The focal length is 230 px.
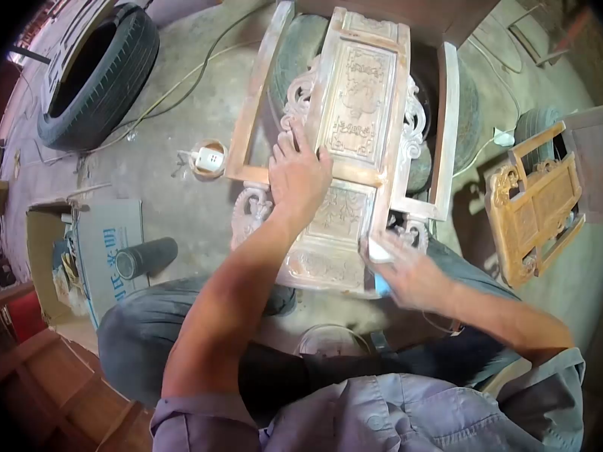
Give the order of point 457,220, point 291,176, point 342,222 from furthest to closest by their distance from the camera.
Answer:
point 457,220, point 342,222, point 291,176

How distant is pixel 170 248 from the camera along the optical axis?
1.786 feet

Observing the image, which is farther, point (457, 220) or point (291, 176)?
point (457, 220)

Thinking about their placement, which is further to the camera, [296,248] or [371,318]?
[371,318]

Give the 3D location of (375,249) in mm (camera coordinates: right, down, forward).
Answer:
(121, 39, 364)

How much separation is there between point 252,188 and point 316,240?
0.14 metres

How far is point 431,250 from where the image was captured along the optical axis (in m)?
0.48

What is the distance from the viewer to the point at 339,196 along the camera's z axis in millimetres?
393

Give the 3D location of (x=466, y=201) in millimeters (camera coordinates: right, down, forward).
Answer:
(527, -84, 606)

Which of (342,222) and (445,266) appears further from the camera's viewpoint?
(445,266)

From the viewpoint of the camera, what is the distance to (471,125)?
1.325ft

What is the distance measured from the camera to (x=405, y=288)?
0.33m

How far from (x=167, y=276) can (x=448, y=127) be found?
799 millimetres

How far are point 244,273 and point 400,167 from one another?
319 millimetres

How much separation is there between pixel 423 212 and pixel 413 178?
7.6 cm

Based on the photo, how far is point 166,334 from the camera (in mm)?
226

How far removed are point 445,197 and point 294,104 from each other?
0.33 m

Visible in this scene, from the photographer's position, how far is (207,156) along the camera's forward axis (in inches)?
20.77

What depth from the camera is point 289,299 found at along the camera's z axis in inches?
20.28

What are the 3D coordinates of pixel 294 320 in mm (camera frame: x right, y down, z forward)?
(-23, 267, 620)

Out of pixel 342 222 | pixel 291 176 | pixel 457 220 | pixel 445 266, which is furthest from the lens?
pixel 457 220

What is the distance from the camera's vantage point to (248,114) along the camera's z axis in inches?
14.92

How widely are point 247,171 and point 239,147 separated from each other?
0.155 ft
